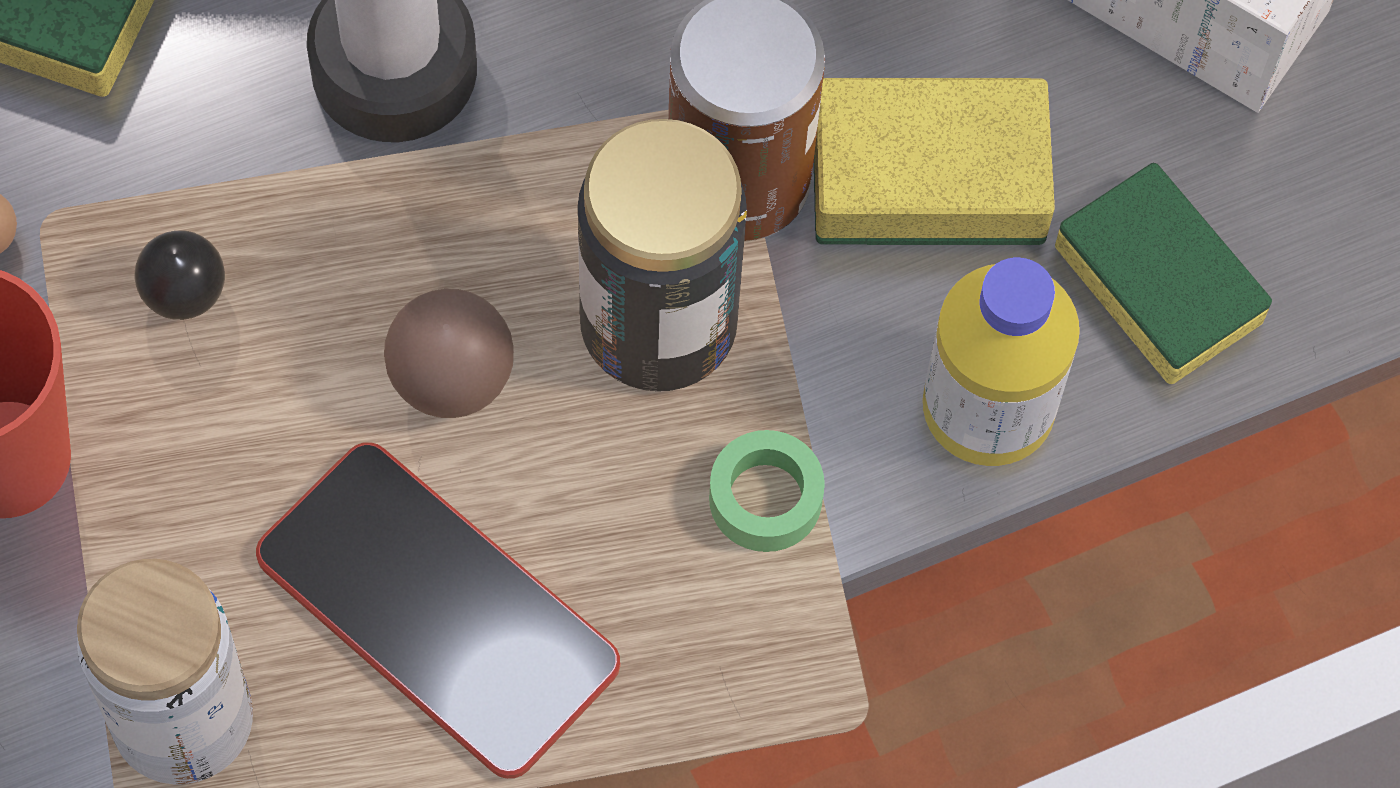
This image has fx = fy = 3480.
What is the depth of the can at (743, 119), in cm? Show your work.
Actual size: about 6.4 cm
Opposite edges: (668, 117), (817, 122)
Size in the image = sqrt((817 - 668)^2 + (122 - 117)^2) = 149 px
Distance = focal length * actual size / size in the image = 3480 * 6.4 / 149 = 149.5 cm
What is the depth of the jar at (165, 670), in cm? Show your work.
Actual size: about 5.8 cm
Opposite edges: (94, 695), (235, 647)
Size in the image = sqrt((235 - 94)^2 + (695 - 647)^2) = 149 px
Distance = focal length * actual size / size in the image = 3480 * 5.8 / 149 = 135.5 cm
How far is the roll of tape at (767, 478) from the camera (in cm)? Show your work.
Actual size: about 5.3 cm
Opposite edges: (757, 550), (774, 431)
Size in the image = sqrt((774 - 757)^2 + (550 - 431)^2) = 120 px
Distance = focal length * actual size / size in the image = 3480 * 5.3 / 120 = 153.7 cm
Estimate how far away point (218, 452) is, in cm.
153.3
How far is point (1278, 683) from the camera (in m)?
0.894
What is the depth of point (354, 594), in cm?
150.0
